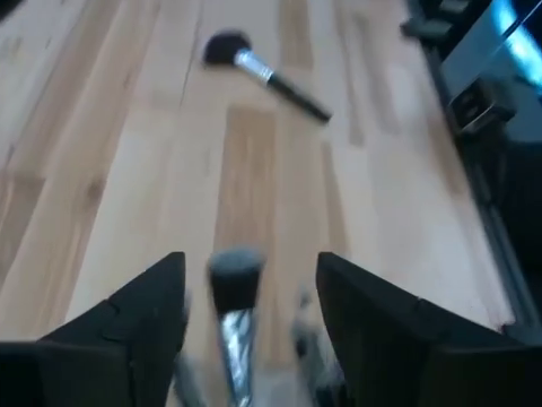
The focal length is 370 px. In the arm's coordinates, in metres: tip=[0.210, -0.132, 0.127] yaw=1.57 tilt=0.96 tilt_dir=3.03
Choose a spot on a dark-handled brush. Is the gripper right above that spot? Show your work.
Dark-handled brush: pixel (229, 51)
Spot straight below the gripper: (203, 368)
Offset right in the picture: about 0.018 m
Offset up in the picture: about 0.299 m
Picture right, in the arm's axes = (cos(yaw), sin(yaw)) = (cos(1.57), sin(1.57)) = (0.001, 1.000)
Picture up, in the arm's axes = (-sin(yaw), cos(yaw)) = (-1.000, 0.001)
Move = offset right * picture right + offset up * picture up = 0.018 * (0.001, 1.000) + 0.299 * (-1.000, 0.001) = (-0.299, 0.018) m
Goal = tip + move = (0.210, -0.132) + (-0.299, 0.018) = (-0.089, -0.114) m
Length of the move = sqrt((-0.299)^2 + 0.018^2) = 0.300 m
Lined up (within 0.02 m)? 0.300 >= 0.02, so no
